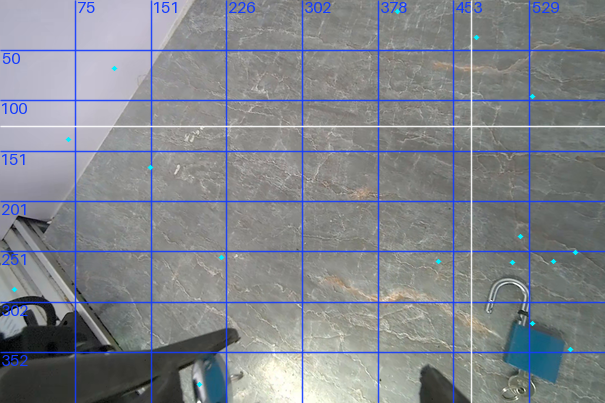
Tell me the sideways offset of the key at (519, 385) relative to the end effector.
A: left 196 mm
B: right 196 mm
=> B
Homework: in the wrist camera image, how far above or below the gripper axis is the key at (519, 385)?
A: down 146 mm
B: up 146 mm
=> A
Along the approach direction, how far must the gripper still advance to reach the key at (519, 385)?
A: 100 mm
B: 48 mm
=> A
